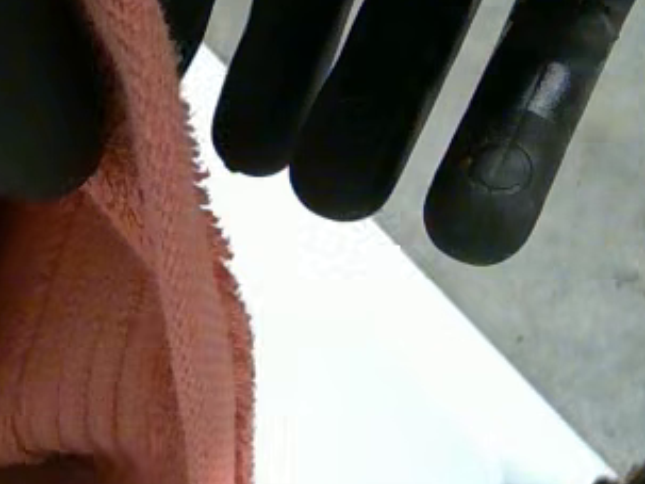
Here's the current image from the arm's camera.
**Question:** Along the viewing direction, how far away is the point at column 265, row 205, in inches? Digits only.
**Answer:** 20.9

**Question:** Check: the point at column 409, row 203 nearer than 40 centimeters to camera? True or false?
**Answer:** false

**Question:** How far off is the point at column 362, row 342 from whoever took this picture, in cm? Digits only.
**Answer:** 49.4

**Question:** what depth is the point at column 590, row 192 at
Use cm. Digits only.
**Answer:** 63.2

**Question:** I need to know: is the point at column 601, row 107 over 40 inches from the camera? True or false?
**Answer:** false

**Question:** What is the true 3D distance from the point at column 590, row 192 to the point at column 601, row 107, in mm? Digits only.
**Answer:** 61

